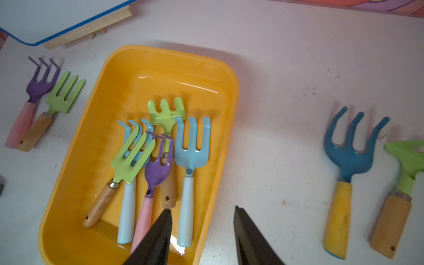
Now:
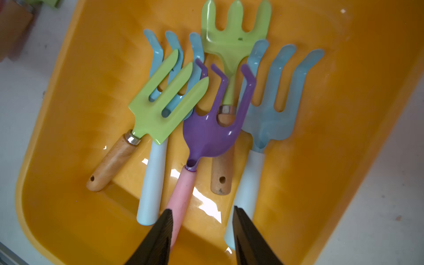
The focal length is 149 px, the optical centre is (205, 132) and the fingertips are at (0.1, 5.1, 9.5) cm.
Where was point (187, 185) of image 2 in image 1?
[147, 206]
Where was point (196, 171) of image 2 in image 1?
[153, 197]
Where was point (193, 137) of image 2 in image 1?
[149, 176]
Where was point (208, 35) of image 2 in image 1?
[153, 116]
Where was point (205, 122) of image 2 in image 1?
[156, 164]
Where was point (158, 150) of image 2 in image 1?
[129, 188]
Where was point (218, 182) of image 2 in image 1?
[165, 200]
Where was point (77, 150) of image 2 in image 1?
[78, 198]
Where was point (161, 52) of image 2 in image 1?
[129, 128]
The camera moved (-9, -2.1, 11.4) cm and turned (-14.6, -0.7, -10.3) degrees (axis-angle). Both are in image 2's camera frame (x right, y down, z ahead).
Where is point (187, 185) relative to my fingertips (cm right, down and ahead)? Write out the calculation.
Same point in image 1: (147, 206)
Lens distortion: small
Without the rotation = (147, 206) rotated by (14.6, 0.7, 10.3) degrees = (145, 153)
Shift in x = 145 - 187 = -42 px
Pixels from centre = 145 - 205 = -60 px
Depth = (focal length * move right - pixels from centre * move ahead) / shift = (149 * (-9) - (-60) * 11.4) / (-42) = (-1341 - (-684)) / (-42) = -657 / (-42) = 15.6 cm
Right of the camera ≈ -1.8 cm
Down from the camera ≈ 5.2 cm
Offset = (right, down, depth) - fingertips = (-1.8, 5.2, 15.6) - (0.1, 5.1, 9.5) = (-1.9, 0.1, 6.1) cm
Between the fingers? no
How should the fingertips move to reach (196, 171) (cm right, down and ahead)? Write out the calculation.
Same point in image 1: (153, 197)
Lens distortion: small
Without the rotation = (153, 197) rotated by (14.6, 0.7, 10.3) degrees = (152, 146)
Shift in x = 152 - 196 = -44 px
Pixels from centre = 152 - 205 = -53 px
Depth = (focal length * move right - pixels from centre * move ahead) / shift = (149 * (-9) - (-53) * 11.4) / (-44) = (-1341 - (-604.2)) / (-44) = -736.8 / (-44) = 16.7 cm
Right of the camera ≈ -1.0 cm
Down from the camera ≈ 4.1 cm
Offset = (right, down, depth) - fingertips = (-1.0, 4.1, 16.7) - (0.1, 5.1, 9.5) = (-1.1, -1.0, 7.2) cm
Between the fingers? no
